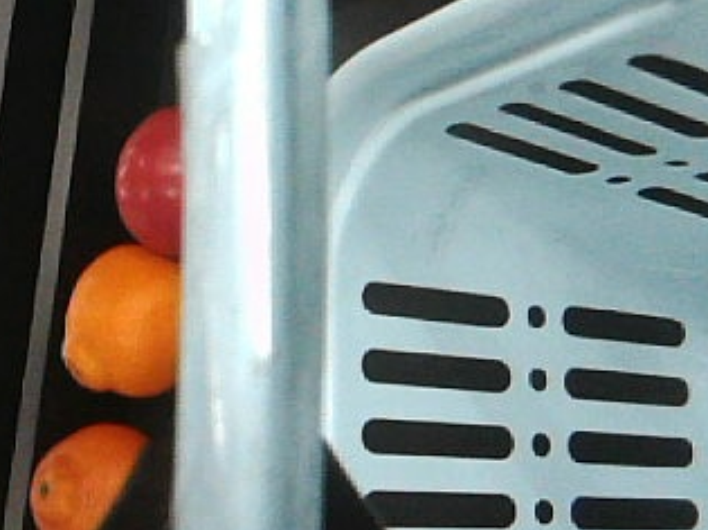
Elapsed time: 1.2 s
what is distance of the spot at (468, 207) to the camera
27.6 centimeters.
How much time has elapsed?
The elapsed time is 1.2 s.
How far off is the point at (230, 194) from whoever took this picture?
8.7 centimeters.
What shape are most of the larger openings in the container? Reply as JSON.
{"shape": "long rounded slots"}
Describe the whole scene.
A pale bluish-grey container with rows of dark slots fills most of the right side, and a thick, shiny upright edge or bar runs down the left of centre. Partly hidden behind it are a red round object and two orange ones that look like citrus fruit. The surface around them is black, with a grey strip at the far left.
How far apart are the spot at (389, 270) and the point at (230, 194) in real space, point to point?
18.4 centimeters.
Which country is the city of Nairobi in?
Nairobi is in Kenya.
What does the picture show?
It shows a pale, slotted container beside a row of one red and two orange round, fruit-like objects on a dark surface.
